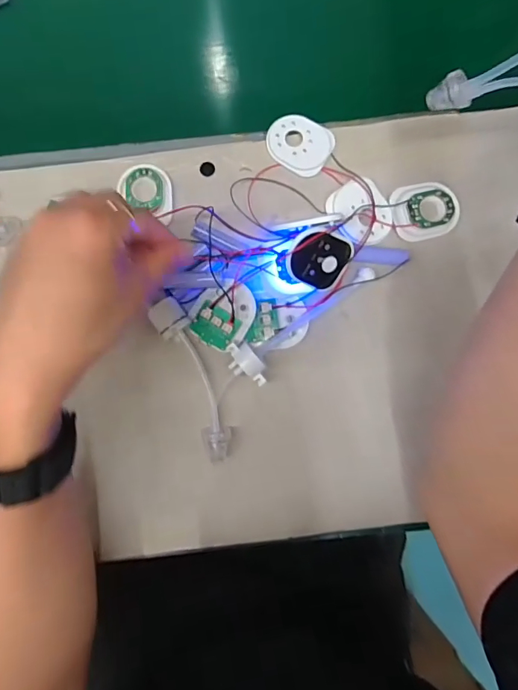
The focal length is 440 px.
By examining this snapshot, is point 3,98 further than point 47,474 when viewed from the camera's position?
Yes

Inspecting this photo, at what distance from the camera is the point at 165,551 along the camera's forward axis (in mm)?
367

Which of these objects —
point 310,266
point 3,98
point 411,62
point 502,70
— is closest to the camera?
point 502,70

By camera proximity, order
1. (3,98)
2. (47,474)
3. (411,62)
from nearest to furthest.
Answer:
(47,474) < (3,98) < (411,62)

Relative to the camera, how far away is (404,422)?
0.39 m

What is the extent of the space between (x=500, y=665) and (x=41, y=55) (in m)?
0.76

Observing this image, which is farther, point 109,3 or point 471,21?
point 471,21

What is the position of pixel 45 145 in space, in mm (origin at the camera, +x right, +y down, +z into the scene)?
(-314, -294, 573)

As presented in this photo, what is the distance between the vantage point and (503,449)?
0.29m

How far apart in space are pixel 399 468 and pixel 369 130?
28.8 cm

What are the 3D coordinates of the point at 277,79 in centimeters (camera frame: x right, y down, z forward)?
(3.7, -54.6, 83.1)

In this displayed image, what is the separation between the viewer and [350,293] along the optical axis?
1.253ft

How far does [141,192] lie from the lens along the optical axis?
357 mm

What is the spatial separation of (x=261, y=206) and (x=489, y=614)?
312 mm

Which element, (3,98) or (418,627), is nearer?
(3,98)

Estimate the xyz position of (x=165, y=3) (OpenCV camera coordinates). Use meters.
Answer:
(-0.141, -0.522, 0.580)

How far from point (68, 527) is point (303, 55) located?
0.88 metres

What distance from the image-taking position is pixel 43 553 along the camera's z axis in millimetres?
276

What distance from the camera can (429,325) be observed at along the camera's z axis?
395 mm

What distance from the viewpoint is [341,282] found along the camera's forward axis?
37.7 cm

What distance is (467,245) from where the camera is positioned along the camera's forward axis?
39.8 cm

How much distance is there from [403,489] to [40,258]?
323mm

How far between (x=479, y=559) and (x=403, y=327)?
16.5 cm
